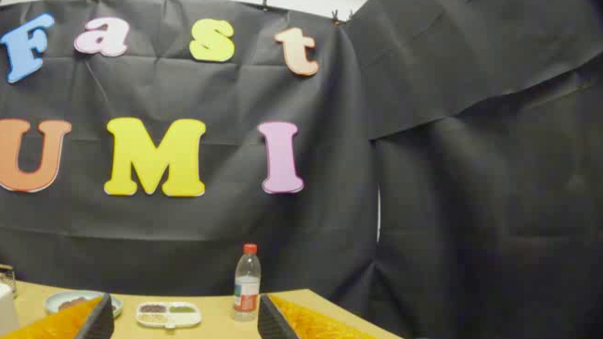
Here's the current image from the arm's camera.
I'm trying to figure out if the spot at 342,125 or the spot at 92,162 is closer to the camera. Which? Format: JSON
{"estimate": "spot at 92,162"}
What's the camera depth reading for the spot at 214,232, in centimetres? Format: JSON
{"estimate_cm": 96.9}
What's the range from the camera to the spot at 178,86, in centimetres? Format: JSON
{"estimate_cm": 99.0}
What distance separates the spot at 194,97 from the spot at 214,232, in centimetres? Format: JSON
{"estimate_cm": 56.2}
